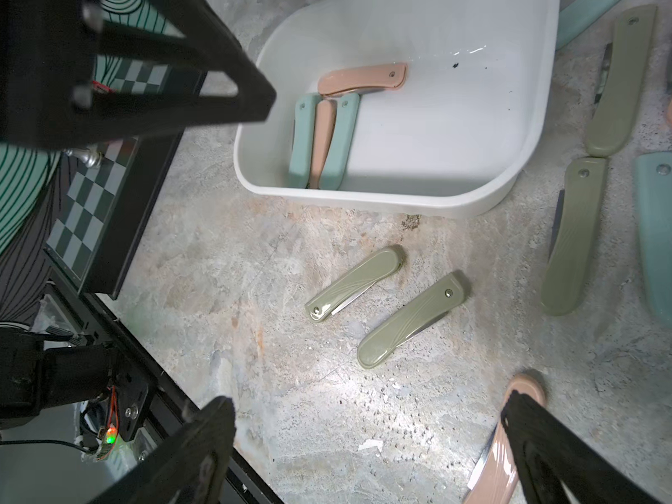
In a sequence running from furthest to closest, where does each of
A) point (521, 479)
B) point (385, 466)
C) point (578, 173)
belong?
point (385, 466), point (578, 173), point (521, 479)

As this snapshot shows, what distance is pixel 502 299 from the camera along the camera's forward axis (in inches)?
7.34

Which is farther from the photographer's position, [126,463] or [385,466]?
[126,463]

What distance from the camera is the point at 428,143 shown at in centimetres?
22.9

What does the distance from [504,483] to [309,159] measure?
0.284m

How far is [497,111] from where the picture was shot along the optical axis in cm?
20.5

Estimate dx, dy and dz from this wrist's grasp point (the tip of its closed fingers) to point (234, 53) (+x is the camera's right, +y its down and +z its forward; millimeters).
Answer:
(-46, -116, 10)

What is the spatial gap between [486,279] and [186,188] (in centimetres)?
37.8

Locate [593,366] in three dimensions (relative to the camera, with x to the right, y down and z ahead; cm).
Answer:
(15.5, 6.4, 15.6)

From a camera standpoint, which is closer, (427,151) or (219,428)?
(219,428)

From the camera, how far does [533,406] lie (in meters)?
0.081

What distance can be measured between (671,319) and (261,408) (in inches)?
12.04

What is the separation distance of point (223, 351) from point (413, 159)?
0.863 ft

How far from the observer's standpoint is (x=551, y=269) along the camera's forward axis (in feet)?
0.553

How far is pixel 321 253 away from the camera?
0.270 meters

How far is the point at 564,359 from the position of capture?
0.538 ft

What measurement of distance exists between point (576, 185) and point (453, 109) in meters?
0.105

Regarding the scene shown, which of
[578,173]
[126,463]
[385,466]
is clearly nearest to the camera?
[578,173]

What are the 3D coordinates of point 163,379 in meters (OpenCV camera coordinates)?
(-0.200, 0.140, 0.357)

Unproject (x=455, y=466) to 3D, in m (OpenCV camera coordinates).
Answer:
(0.082, 0.136, 0.187)

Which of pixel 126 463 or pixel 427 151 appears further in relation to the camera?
pixel 126 463

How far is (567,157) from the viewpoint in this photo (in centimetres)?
17.9

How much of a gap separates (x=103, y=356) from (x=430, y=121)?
46.2 cm

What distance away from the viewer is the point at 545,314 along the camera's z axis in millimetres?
172

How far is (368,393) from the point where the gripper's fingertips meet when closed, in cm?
14.3

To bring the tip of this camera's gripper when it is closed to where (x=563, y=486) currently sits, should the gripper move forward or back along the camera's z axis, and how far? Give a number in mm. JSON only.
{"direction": "back", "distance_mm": 27}

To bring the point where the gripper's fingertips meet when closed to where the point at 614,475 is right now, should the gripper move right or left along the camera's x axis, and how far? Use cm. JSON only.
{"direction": "right", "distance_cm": 5.1}
